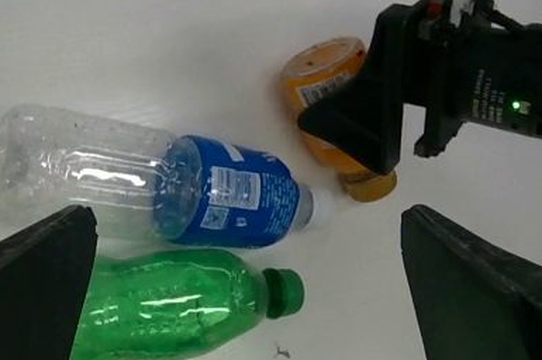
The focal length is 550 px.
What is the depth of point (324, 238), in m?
0.41
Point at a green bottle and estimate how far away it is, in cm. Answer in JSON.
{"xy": [175, 307], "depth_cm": 29.1}
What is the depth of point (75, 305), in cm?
13.4
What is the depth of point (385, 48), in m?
0.29
